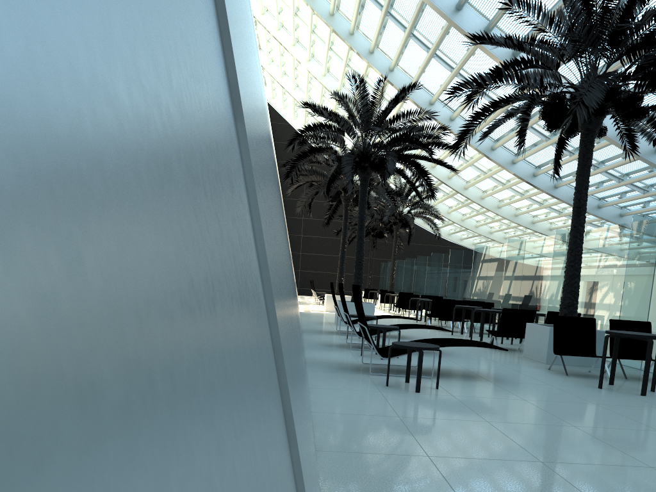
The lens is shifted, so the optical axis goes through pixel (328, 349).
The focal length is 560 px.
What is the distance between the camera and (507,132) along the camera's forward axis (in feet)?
66.0

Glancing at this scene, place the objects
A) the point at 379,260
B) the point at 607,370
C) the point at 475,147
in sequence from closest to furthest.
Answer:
the point at 607,370
the point at 475,147
the point at 379,260

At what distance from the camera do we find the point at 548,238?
13760 mm

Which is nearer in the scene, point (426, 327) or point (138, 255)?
point (138, 255)

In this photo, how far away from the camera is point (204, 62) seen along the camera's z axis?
2.44 feet

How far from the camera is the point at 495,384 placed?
23.8 ft

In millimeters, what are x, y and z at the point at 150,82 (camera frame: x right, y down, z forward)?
(-119, -180, 376)

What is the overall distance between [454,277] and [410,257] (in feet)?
64.8

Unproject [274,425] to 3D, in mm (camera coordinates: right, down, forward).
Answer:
(-92, 129, 959)

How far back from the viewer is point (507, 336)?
37.6 feet

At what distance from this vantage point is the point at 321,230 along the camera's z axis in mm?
39569

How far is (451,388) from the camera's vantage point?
6698mm

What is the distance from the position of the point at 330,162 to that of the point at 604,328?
13.3m

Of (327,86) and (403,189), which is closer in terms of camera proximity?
(327,86)

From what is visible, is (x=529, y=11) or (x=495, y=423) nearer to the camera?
(x=495, y=423)

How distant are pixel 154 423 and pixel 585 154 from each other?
11178 millimetres

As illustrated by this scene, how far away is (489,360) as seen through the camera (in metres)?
9.72

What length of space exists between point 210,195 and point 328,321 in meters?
15.6

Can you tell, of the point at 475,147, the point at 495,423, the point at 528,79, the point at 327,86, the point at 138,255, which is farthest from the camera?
the point at 327,86

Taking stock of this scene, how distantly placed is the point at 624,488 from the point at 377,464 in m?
1.58

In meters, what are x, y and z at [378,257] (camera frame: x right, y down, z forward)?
(3.61, -6.60, 40.05)

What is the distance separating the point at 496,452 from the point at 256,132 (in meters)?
3.08

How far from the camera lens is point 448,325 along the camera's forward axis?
714 inches
